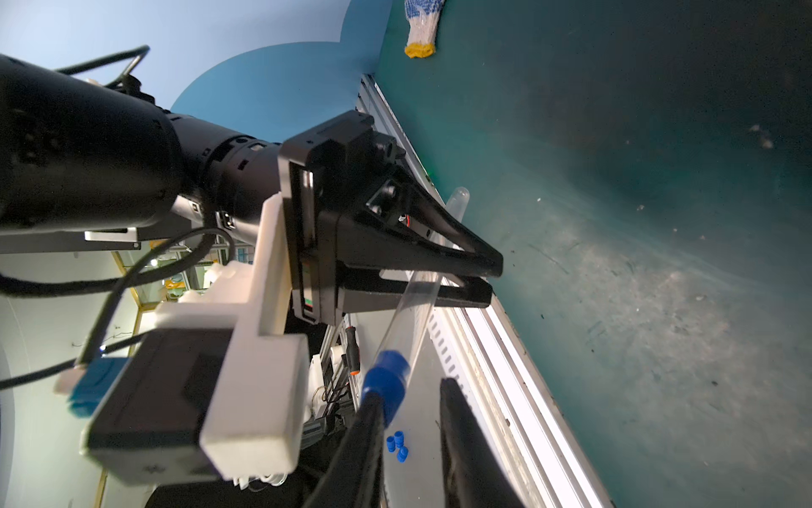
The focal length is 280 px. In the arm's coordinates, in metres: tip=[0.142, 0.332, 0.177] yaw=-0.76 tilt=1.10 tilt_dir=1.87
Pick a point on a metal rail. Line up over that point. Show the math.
Metal rail: pixel (496, 378)
Going straight down, the gripper lands at: (408, 400)
Gap right in the picture: about -0.120 m, ignoring height (the point only appears right of the landing spot because of the viewpoint)
Gap up in the picture: about -0.084 m, ignoring height (the point only appears above the landing spot because of the viewpoint)
Picture right, in the arm's axes = (cos(yaw), sin(yaw)) = (cos(-0.76), sin(-0.76)) = (0.725, -0.689)
Picture up, in the arm's axes = (-sin(yaw), cos(yaw)) = (0.689, 0.725)
Move = gap right * picture right + gap up * picture up = -0.120 * (0.725, -0.689) + (-0.084) * (0.689, 0.725) = (-0.145, 0.022) m
Target = tip + move = (0.142, 0.332) + (-0.145, 0.022) = (-0.003, 0.354) m
Length of the move = sqrt((-0.145)^2 + 0.022^2) = 0.147 m
Lined up before the move (within 0.02 m)? 0.147 >= 0.02, so no
